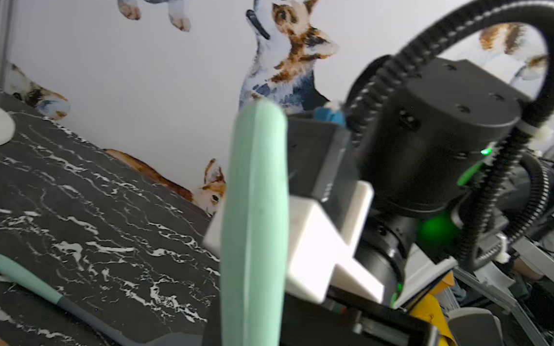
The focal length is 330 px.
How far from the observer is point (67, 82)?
0.68 metres

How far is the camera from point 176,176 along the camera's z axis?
739mm

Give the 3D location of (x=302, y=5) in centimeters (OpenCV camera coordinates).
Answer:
(4.0, -27.1, 60.1)

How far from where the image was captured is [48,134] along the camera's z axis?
0.61 meters

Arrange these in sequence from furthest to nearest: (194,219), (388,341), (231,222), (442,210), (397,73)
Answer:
(194,219) → (442,210) → (388,341) → (397,73) → (231,222)

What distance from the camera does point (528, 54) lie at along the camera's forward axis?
23.02 inches

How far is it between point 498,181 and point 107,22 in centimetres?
69.3

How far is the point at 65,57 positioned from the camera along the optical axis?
656 mm

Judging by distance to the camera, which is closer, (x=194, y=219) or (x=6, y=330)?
(x=6, y=330)

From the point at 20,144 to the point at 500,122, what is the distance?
26.89 inches

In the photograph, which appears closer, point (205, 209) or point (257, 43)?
point (257, 43)

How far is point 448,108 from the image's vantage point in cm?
14.6

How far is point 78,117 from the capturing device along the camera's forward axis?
2.301 ft

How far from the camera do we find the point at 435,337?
0.13 m

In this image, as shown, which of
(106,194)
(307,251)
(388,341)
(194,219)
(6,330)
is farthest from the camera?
(194,219)

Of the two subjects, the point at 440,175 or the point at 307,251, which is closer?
the point at 307,251

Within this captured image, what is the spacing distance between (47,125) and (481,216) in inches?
28.78

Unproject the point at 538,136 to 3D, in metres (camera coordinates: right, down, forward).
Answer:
(0.111, -0.014, 0.151)

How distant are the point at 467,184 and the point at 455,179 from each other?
1.6 cm

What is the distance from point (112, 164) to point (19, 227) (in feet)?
0.79

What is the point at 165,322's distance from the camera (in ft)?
1.48

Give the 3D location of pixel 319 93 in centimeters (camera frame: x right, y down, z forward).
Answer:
(7.8, -14.0, 65.3)

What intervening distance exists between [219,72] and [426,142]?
56.0 cm
